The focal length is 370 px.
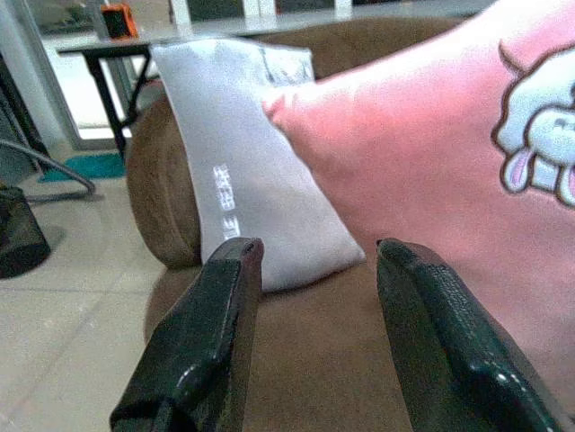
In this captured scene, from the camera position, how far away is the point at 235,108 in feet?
1.752

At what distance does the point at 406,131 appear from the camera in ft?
0.792

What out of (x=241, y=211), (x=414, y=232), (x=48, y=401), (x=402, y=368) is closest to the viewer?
(x=402, y=368)

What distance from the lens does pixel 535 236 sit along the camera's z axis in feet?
0.754

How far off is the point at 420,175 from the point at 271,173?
30.2 cm

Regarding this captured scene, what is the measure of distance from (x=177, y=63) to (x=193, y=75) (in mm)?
36

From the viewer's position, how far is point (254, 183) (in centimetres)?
51.9

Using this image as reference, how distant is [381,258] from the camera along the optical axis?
0.329 feet

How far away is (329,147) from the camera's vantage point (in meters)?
0.272

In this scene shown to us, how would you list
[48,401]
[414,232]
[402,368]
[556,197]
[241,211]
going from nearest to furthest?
[402,368]
[556,197]
[414,232]
[241,211]
[48,401]

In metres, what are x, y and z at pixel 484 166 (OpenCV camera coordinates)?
(0.122, -0.032, 0.232)

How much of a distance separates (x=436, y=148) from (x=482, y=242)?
74mm

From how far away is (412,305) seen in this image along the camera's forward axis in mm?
74

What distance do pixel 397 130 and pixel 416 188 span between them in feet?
0.138

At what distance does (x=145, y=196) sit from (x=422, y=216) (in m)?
0.471

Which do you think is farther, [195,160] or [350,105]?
[195,160]

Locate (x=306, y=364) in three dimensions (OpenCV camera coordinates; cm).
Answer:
(1.8, 18.2, 45.3)

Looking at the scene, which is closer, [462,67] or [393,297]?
[393,297]

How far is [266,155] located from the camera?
527 mm

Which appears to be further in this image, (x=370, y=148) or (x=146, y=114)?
(x=146, y=114)

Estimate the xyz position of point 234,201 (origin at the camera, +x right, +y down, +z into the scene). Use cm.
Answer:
(-8.2, -2.2, 51.6)

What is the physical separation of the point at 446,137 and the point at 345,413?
326mm

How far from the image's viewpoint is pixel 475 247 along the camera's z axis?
256 mm
